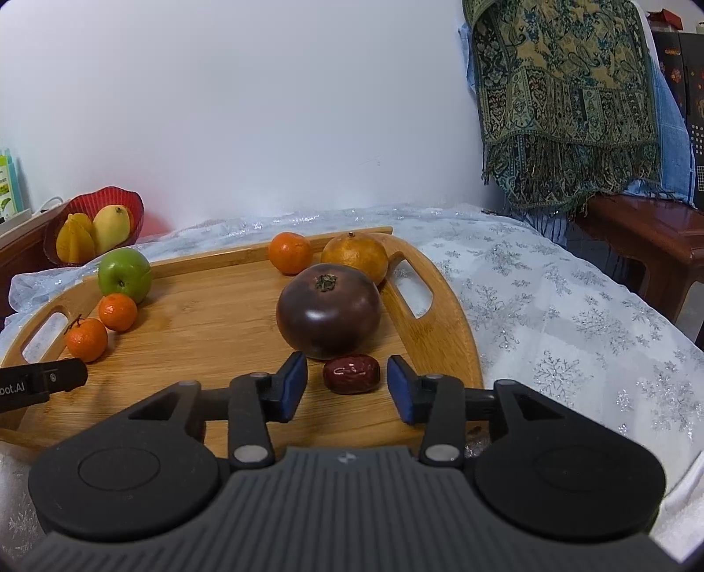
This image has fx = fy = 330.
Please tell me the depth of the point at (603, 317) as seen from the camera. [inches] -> 8.9 inches
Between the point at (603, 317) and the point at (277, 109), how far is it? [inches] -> 24.2 inches
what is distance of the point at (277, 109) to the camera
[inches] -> 22.1 inches
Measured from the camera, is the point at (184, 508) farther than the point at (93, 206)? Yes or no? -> no
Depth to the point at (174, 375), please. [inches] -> 7.5 inches
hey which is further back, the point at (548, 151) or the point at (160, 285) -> the point at (548, 151)
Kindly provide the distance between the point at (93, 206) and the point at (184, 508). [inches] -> 27.9 inches
